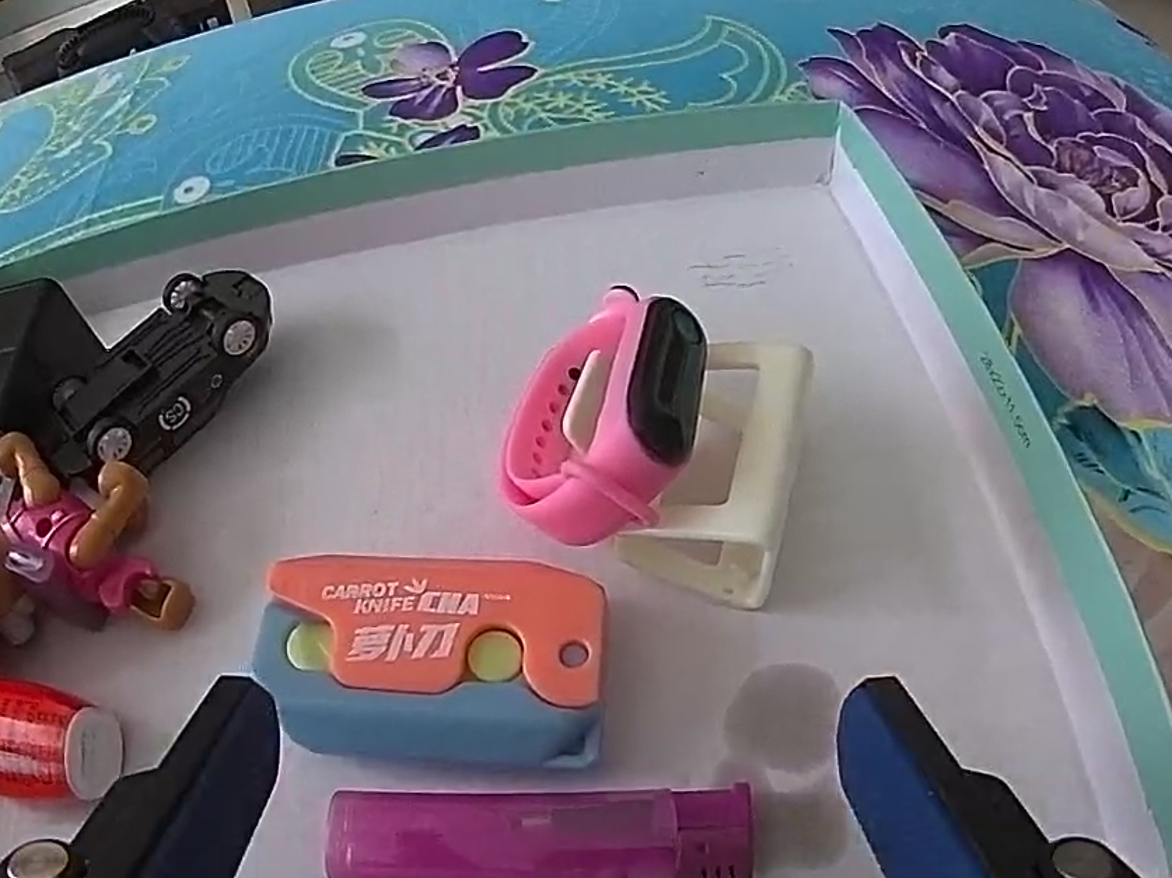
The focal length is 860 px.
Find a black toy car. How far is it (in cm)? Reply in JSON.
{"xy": [38, 374], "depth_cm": 20.8}
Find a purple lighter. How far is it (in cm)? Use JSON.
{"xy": [622, 842], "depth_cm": 14.4}
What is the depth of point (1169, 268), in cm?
22.4
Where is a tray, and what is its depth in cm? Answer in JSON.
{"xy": [948, 563], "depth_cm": 17.9}
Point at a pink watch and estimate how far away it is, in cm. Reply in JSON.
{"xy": [598, 437], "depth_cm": 15.5}
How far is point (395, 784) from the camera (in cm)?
16.4
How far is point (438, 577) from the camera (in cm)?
16.7
